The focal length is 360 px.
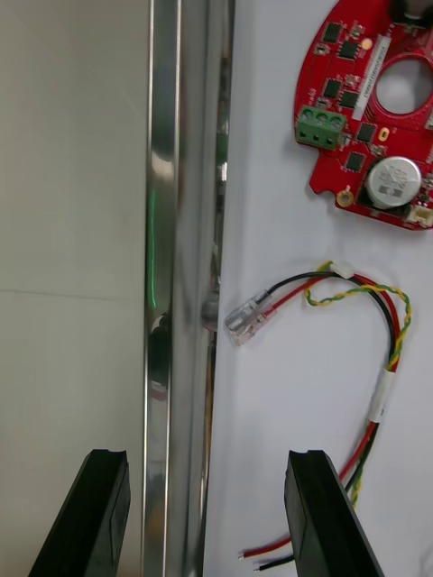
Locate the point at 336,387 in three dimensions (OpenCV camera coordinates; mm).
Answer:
(55, 43, 154)

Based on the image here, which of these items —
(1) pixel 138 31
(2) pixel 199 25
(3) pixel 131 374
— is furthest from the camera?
(3) pixel 131 374

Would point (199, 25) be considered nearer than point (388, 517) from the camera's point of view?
Yes

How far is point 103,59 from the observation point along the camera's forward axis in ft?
0.481

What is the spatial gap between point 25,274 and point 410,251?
17.1 centimetres

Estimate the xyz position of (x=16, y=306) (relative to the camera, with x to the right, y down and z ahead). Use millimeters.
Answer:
(-95, 9, 174)

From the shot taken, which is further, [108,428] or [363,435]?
[108,428]

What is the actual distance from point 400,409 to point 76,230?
163mm

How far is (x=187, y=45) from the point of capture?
0.115 m

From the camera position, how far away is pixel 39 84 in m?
0.153

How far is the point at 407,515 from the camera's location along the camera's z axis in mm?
159

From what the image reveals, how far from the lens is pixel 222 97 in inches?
5.42

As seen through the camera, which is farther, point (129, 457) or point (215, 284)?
point (129, 457)

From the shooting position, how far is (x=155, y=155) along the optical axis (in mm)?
119

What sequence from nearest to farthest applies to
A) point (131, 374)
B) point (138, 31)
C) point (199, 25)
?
point (199, 25) < point (138, 31) < point (131, 374)

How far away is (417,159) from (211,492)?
0.170 metres

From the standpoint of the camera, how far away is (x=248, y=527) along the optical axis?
0.173 metres

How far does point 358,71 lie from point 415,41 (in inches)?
0.75

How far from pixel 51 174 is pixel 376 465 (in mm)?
196

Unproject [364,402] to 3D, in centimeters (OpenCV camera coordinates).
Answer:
(6.8, 5.0, 15.3)

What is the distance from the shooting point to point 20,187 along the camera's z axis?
163 millimetres

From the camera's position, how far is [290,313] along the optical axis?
151 mm

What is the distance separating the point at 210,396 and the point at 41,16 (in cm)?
17.8
